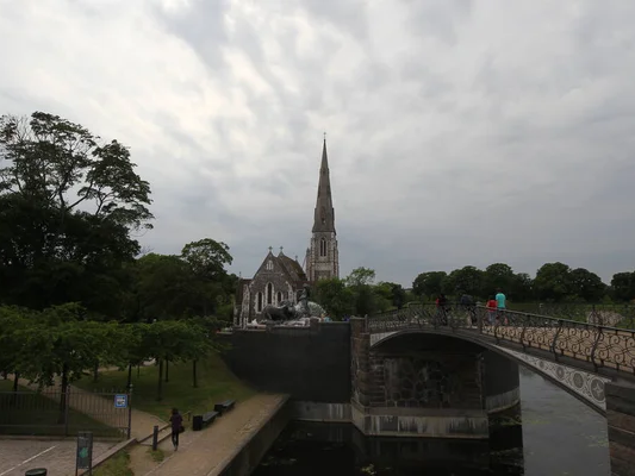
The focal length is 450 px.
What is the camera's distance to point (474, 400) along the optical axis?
25168 mm

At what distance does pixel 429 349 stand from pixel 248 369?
12655mm

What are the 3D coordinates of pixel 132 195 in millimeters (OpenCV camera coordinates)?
(-11943, -2728, 29435)

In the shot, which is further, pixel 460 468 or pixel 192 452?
pixel 460 468

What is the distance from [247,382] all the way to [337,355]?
6728mm

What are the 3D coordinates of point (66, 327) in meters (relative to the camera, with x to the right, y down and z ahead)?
(-9.99, 3.59, 18.14)

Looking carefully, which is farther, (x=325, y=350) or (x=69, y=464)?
(x=325, y=350)

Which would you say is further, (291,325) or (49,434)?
(291,325)

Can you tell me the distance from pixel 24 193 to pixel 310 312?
20896 mm

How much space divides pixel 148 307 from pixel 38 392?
29218 millimetres

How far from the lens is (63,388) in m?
18.9

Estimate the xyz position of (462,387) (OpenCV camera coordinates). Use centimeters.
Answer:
(821, 844, 2527)

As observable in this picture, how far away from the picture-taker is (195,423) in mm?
20235

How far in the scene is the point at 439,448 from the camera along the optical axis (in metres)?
23.8

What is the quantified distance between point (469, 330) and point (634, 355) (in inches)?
251

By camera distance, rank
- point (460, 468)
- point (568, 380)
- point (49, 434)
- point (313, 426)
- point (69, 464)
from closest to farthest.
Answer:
point (568, 380)
point (69, 464)
point (49, 434)
point (460, 468)
point (313, 426)

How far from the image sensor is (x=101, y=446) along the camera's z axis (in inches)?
628

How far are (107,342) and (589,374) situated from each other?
55.2 feet

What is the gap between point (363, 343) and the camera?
26230 mm

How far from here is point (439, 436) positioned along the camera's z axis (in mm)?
24928

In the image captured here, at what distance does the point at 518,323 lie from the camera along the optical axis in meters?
13.3

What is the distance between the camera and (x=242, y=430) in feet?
68.4

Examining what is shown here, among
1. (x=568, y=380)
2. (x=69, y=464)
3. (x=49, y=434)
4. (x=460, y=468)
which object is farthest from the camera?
(x=460, y=468)
